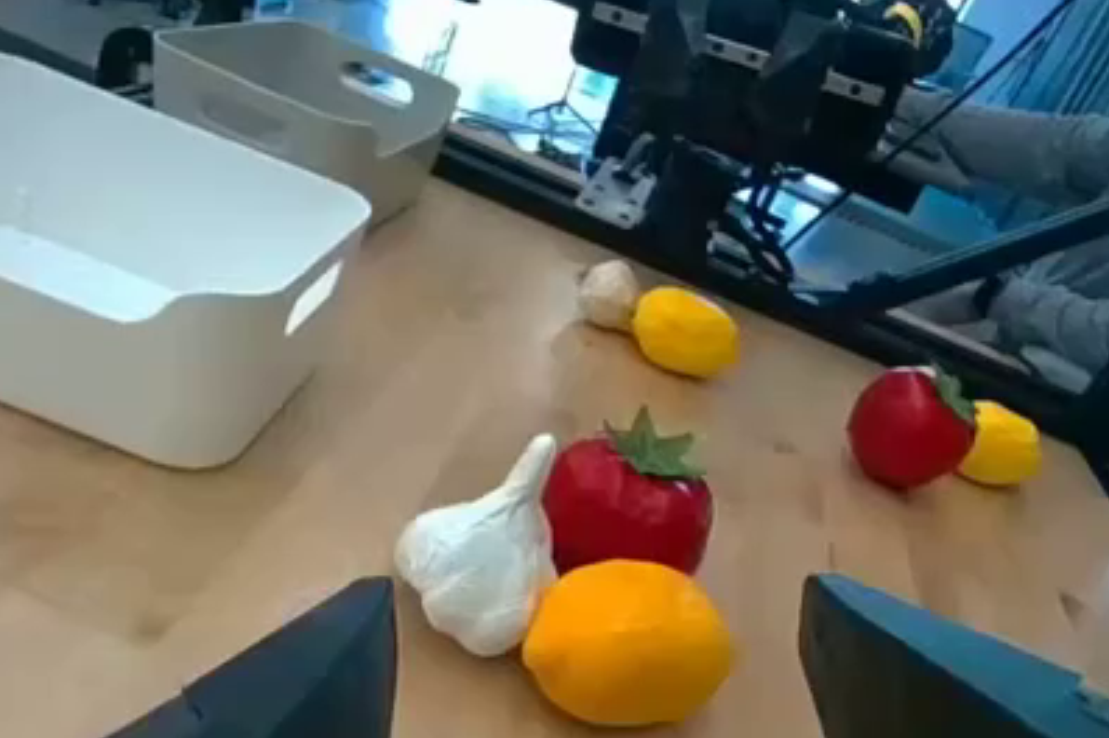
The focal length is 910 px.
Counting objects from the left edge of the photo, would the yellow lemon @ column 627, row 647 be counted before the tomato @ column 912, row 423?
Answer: yes
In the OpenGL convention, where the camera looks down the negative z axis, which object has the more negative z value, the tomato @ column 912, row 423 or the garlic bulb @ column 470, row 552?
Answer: the tomato
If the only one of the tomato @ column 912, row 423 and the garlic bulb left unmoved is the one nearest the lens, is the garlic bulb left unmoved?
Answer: yes
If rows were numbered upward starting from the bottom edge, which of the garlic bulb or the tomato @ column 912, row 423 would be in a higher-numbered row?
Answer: the tomato
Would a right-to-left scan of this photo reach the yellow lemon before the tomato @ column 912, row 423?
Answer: no
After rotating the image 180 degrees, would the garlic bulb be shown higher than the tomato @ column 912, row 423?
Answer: yes
